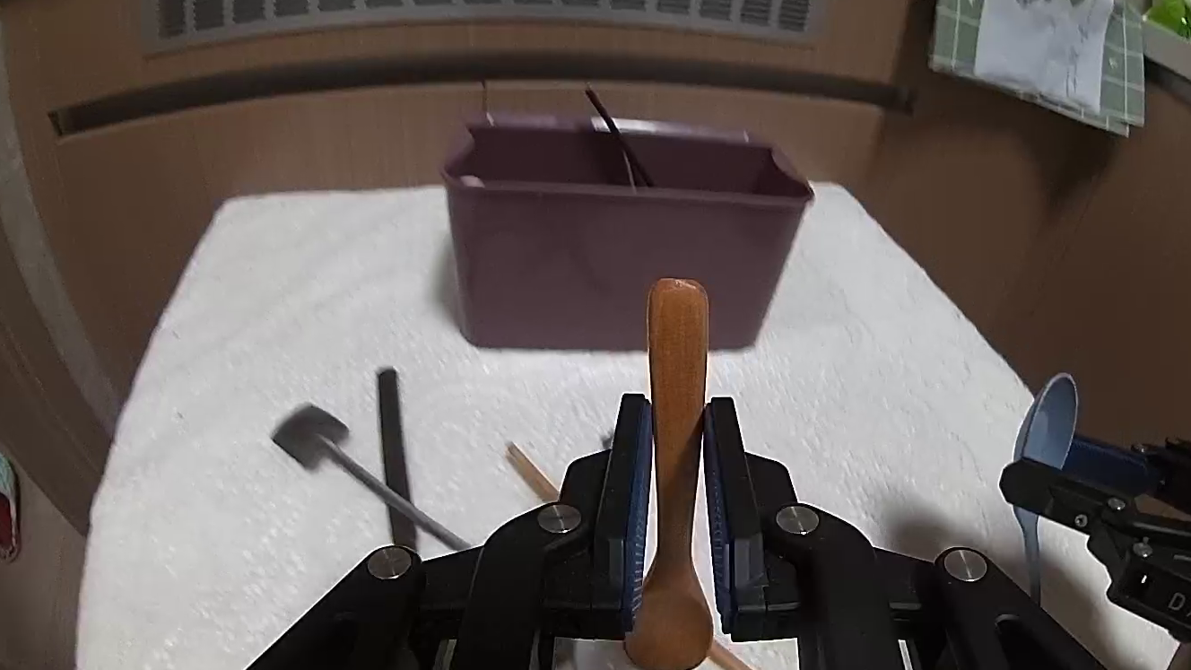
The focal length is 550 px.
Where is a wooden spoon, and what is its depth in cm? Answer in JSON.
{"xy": [669, 638], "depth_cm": 9.6}
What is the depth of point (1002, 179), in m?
0.670
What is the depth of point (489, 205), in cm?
24.3
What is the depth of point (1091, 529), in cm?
12.7
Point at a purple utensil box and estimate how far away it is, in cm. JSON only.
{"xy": [560, 248], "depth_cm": 26.4}
